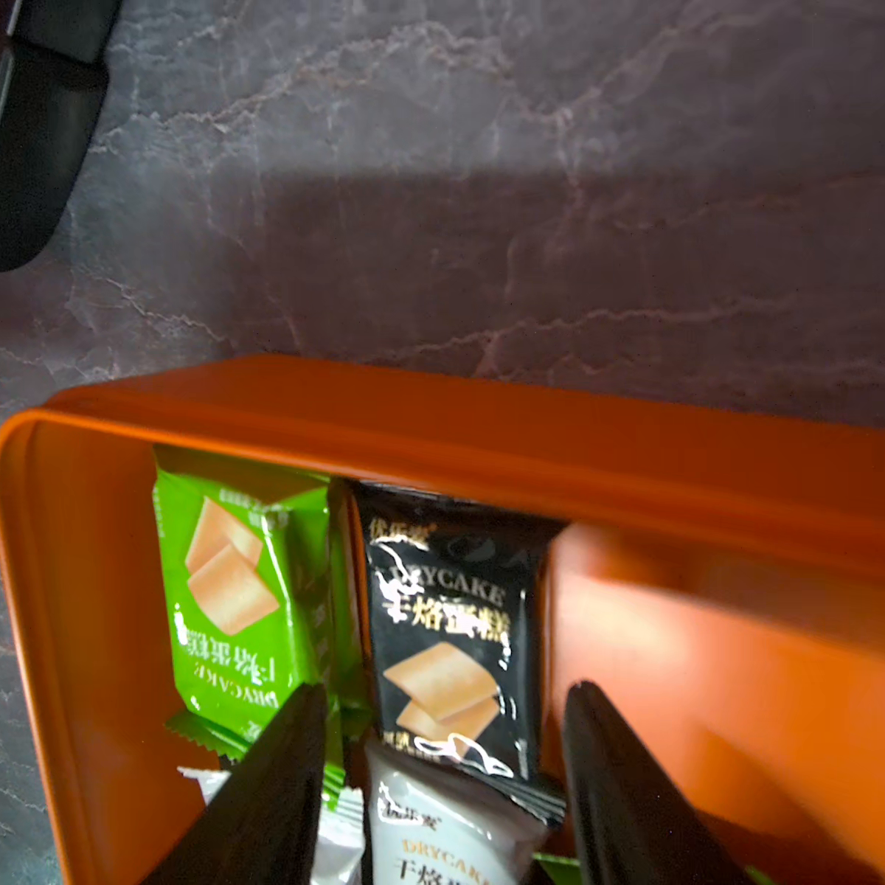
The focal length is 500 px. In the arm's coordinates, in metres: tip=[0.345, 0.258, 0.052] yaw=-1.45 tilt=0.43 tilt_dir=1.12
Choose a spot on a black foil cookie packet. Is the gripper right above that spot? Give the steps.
Black foil cookie packet: at (449, 606)
Spot straight below the gripper: (474, 651)
Gap right in the picture ≈ -0.006 m
Gap up in the picture ≈ 0.010 m
Picture right, in the arm's axes = (cos(yaw), sin(yaw)) = (cos(-1.45), sin(-1.45)) = (0.121, -0.993)
Picture up, in the arm's axes = (-sin(yaw), cos(yaw)) = (0.993, 0.121)
Move = gap right × picture right + gap up × picture up = -0.006 × (0.121, -0.993) + 0.010 × (0.993, 0.121) = (0.009, 0.007) m
Goal = tip + move = (0.345, 0.258) + (0.009, 0.007) = (0.354, 0.265) m
Length of the move = √(0.009² + 0.007²) = 0.011 m
Lined up (within 0.02 m)? 0.011 < 0.02, so yes
